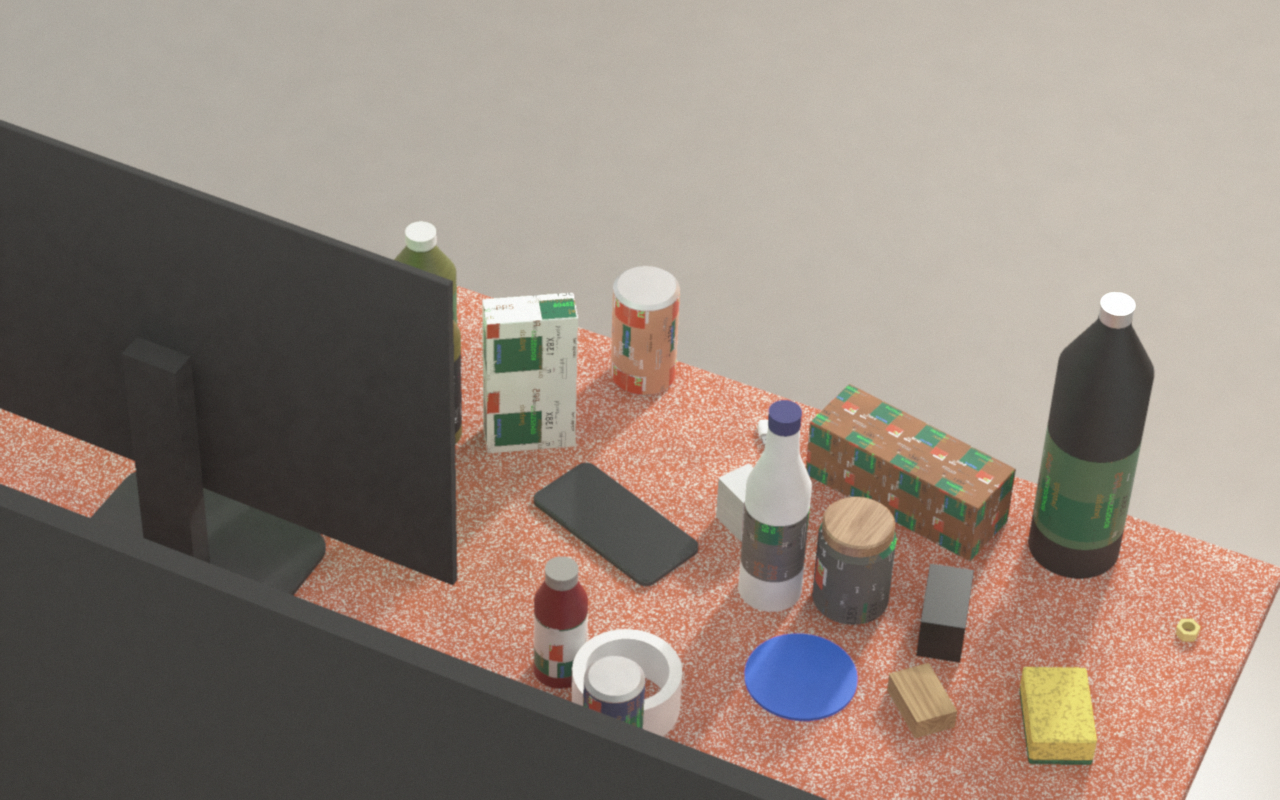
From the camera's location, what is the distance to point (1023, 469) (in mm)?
3915

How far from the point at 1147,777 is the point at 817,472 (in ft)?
1.516

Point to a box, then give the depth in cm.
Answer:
(910, 471), 291.9 cm

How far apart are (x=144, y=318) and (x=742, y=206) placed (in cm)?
169.3

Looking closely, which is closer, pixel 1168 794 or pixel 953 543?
pixel 1168 794

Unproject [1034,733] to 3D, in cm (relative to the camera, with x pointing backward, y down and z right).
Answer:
(-273.8, 29.7, 35.1)

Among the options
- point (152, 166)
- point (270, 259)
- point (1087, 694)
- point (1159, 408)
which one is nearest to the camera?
point (270, 259)

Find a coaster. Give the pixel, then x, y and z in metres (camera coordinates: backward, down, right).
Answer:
[800,677], at (-2.818, 0.254, 0.147)

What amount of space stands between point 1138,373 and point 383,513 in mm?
689

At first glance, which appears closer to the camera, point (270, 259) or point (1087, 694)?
point (270, 259)

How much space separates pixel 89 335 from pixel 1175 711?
104.1cm

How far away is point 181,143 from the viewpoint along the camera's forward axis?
170.96 inches

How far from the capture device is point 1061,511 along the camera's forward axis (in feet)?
9.425

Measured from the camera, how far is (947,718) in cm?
277.1

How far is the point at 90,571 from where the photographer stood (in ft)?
7.640

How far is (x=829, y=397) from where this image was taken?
400.2 cm

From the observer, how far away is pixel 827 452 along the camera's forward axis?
2975 mm

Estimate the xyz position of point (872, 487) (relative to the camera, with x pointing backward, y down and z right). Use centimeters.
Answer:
(-296.3, 8.4, 22.4)

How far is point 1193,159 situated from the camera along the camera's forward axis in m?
4.384
